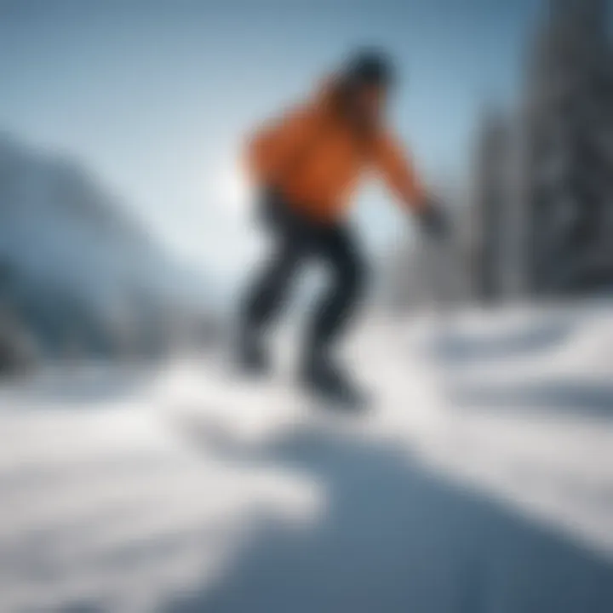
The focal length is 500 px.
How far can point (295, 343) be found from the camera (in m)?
3.36

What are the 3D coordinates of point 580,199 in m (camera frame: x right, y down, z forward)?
(8.19, -3.20, 14.83)

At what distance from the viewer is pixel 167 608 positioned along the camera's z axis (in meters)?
0.89

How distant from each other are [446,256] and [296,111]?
22.5m

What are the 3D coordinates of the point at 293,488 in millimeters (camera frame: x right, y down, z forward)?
(-37, 509, 1388)

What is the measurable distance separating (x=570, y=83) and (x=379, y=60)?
52.8 ft

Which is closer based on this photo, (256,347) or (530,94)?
(256,347)

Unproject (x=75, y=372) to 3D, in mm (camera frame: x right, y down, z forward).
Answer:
(-1897, 542, 4070)

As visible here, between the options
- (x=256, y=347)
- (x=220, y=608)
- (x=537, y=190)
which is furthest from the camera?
(x=537, y=190)

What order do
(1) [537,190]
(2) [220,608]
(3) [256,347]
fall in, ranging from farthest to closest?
(1) [537,190] > (3) [256,347] > (2) [220,608]

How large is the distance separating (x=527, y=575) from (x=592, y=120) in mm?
17431

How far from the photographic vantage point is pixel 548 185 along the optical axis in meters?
15.8

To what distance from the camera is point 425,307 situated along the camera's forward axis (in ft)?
79.2

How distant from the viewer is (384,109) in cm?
274

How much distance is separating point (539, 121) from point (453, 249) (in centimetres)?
766

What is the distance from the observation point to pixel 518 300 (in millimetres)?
16891

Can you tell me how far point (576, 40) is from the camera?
1600 centimetres

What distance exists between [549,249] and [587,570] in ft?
53.8

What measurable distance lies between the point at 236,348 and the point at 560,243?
14.7m

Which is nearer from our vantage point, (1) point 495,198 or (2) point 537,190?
(2) point 537,190

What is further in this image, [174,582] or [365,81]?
[365,81]

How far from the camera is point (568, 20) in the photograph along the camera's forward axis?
16.2 m

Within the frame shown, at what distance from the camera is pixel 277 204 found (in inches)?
107
